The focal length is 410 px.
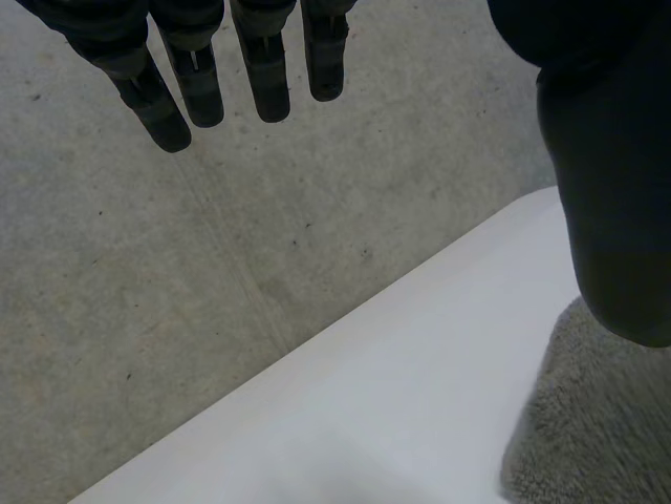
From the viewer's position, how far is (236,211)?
649mm

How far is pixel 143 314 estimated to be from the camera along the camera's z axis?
0.58 metres

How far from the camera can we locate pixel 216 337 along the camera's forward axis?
0.62 meters

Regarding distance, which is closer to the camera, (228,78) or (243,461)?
(243,461)

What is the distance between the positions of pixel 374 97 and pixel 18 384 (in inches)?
28.16

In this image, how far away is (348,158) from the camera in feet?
2.45

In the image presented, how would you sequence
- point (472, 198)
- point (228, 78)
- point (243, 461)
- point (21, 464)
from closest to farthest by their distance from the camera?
point (243, 461), point (21, 464), point (228, 78), point (472, 198)

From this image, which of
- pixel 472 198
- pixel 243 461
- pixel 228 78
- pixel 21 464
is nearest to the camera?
pixel 243 461

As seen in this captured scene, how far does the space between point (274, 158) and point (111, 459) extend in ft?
1.63

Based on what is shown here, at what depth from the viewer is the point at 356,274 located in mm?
734

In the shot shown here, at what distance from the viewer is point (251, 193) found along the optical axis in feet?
2.17

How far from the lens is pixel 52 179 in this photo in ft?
1.79

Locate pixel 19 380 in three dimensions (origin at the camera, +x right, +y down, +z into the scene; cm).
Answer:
(-39.7, 15.7, 51.1)

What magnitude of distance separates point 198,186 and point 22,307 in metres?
0.28

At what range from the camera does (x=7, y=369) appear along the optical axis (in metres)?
0.51

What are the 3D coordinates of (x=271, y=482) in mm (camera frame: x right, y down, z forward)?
(-58, 199, 359)

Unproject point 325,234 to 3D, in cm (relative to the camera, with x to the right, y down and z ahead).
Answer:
(-1.9, -3.6, 71.3)

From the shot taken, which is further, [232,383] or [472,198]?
[472,198]

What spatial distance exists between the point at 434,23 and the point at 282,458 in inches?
34.35

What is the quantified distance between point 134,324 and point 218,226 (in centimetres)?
18.5

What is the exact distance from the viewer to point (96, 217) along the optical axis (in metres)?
0.56

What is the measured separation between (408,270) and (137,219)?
1.545 ft

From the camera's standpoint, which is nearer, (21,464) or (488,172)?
(21,464)
